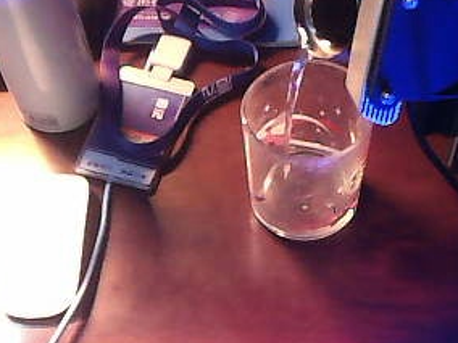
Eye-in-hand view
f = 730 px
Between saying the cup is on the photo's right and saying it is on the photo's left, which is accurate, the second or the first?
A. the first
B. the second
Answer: A
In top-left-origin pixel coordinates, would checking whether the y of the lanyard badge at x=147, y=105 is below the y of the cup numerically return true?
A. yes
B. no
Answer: A
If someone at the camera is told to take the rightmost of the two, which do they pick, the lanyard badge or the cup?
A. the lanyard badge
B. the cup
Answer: B
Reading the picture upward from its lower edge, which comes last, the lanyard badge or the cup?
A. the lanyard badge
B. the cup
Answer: A
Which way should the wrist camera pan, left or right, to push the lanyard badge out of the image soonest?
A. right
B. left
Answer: A
